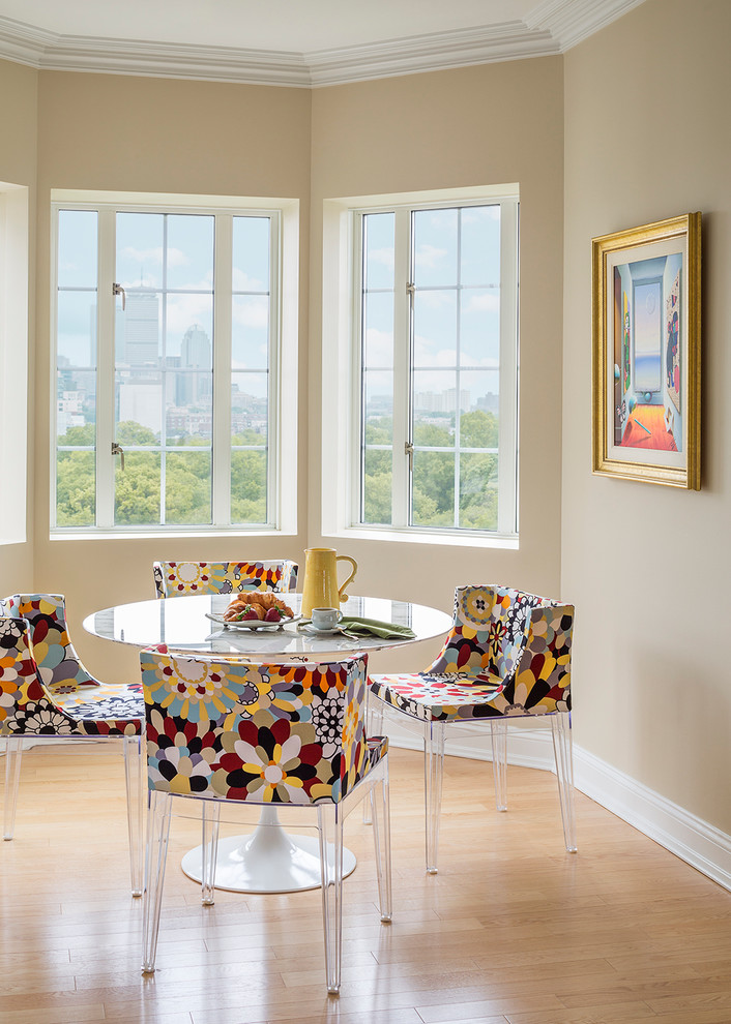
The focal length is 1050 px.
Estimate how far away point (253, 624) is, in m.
2.961
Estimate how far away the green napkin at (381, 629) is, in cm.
301.4
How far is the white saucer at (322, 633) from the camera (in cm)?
298.3
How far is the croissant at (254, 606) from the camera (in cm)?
303.1
